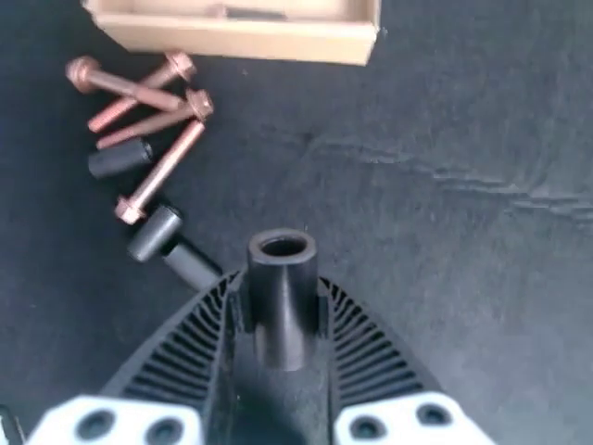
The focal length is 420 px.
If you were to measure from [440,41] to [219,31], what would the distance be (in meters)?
0.14

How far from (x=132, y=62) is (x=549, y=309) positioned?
305mm

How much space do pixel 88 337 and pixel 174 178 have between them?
112mm

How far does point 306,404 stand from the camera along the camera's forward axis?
0.848ft

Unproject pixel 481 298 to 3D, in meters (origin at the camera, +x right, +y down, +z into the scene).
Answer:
(0.109, 0.047, 0.261)

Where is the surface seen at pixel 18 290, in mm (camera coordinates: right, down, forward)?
(-180, 42, 261)

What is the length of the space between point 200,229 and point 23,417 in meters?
0.16

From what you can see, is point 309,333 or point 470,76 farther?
point 470,76

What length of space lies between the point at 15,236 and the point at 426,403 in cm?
27.7

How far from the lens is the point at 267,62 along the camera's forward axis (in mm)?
268

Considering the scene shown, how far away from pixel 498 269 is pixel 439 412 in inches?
8.15

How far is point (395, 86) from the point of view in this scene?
0.27 meters

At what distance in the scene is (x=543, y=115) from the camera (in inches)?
10.49

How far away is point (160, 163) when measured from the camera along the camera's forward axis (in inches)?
10.10

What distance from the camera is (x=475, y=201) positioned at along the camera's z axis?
0.26m

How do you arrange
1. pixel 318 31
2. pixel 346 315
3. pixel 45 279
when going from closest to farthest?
1. pixel 346 315
2. pixel 318 31
3. pixel 45 279

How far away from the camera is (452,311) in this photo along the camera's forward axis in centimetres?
26.1

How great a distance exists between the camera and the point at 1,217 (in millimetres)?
263

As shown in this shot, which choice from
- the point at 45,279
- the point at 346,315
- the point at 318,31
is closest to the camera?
the point at 346,315

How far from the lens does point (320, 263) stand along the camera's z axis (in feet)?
0.86

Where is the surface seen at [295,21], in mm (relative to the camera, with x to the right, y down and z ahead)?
(-7, -128, 268)

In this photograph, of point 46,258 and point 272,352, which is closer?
point 272,352
